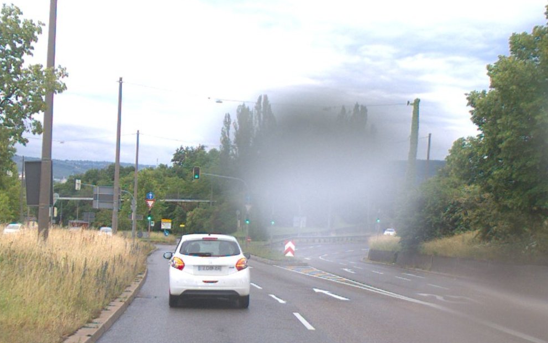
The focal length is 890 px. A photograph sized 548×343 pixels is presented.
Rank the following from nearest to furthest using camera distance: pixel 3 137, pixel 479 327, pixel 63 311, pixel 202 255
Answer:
1. pixel 63 311
2. pixel 479 327
3. pixel 202 255
4. pixel 3 137

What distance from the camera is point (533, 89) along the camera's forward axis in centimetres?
3525

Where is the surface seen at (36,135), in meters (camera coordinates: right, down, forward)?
(-6.92, -0.98, 25.77)

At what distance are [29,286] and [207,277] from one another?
11.3 feet

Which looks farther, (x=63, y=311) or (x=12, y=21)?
(x=12, y=21)

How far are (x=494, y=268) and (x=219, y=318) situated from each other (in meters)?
25.6

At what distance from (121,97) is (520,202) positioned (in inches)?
1414

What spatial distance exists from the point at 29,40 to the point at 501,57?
815 inches

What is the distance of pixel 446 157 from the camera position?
39697 millimetres

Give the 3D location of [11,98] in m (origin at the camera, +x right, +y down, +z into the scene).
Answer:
(-7.52, -2.01, 25.43)

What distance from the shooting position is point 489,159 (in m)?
37.8

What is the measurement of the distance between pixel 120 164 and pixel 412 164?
868 inches

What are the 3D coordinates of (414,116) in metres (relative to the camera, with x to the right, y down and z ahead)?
(10.58, -3.92, 68.54)

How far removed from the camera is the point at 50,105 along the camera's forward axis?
3178 cm

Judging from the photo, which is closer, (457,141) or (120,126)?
(457,141)

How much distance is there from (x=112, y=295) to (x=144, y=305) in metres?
0.98

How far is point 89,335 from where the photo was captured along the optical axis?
11815 mm

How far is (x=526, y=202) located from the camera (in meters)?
36.4

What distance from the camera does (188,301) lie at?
698 inches

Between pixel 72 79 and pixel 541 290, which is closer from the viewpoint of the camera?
pixel 72 79

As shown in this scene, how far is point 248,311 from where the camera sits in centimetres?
1774

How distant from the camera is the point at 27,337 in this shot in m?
10.8

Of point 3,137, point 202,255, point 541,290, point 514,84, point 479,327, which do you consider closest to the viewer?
point 479,327
